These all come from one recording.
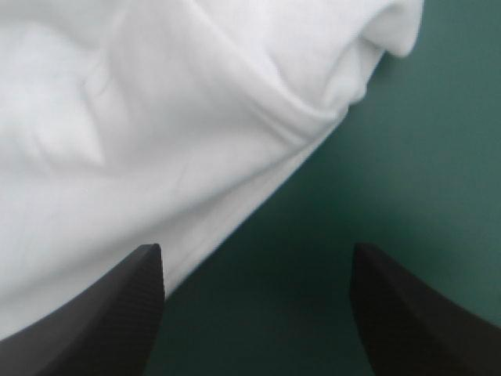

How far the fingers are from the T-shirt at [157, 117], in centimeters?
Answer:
6.1
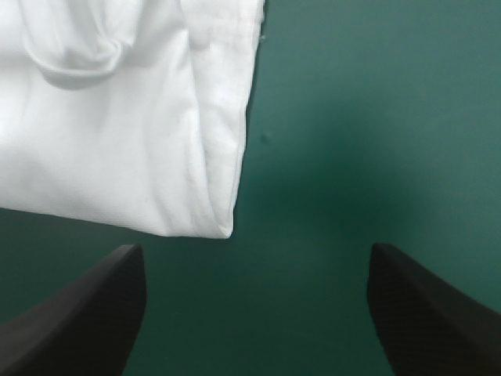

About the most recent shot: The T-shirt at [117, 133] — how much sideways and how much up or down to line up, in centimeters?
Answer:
left: 6.8; up: 2.2
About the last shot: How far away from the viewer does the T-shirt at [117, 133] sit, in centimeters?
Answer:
19.3
